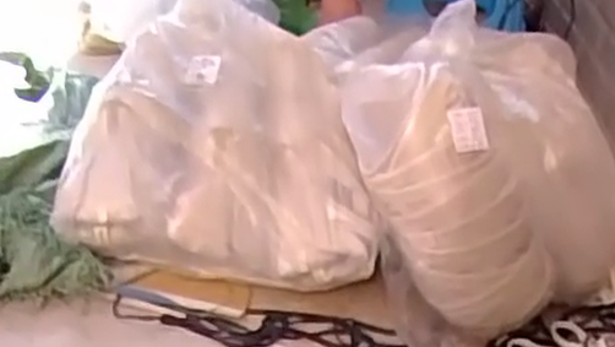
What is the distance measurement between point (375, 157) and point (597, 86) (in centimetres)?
77.9

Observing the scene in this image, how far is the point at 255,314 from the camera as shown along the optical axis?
43.86 inches

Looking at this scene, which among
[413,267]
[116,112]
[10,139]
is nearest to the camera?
[413,267]

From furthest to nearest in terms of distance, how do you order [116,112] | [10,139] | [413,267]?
[10,139] > [116,112] > [413,267]

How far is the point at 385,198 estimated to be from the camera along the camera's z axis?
1075 millimetres

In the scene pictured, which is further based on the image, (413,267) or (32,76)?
(32,76)

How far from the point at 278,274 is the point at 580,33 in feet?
3.497

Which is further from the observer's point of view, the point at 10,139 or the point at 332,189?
the point at 10,139

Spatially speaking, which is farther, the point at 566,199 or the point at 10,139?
the point at 10,139

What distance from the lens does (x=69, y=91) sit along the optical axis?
1721 millimetres

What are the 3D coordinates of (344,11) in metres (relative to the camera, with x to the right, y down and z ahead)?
(0.086, -0.373, 2.069)

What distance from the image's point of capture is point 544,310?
117.8 cm

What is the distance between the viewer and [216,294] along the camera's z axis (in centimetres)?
113.8

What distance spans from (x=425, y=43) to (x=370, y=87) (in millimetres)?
94

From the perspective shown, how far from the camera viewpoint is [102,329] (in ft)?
3.421

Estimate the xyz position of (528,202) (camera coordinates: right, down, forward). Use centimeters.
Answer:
(26.1, 3.4, 108.6)

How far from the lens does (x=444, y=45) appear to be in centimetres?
121.9

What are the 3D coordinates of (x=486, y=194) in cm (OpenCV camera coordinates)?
(20.4, 2.3, 104.5)

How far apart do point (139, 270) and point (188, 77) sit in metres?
0.276

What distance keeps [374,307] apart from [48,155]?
0.545 m

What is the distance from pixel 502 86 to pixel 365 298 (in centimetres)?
36.9

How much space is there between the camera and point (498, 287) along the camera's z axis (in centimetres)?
105.8

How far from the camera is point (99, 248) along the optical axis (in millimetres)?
1129
